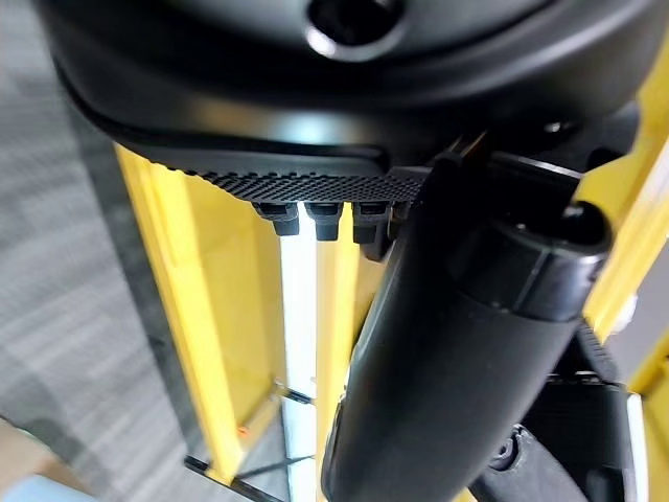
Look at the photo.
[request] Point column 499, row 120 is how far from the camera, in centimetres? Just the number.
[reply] 5.0
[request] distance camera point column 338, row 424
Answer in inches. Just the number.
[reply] 3.2
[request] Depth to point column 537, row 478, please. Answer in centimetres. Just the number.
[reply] 13.3
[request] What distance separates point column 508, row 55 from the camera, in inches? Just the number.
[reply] 1.6
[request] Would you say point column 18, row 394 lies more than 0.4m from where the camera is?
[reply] yes
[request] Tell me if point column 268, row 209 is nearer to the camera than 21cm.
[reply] yes
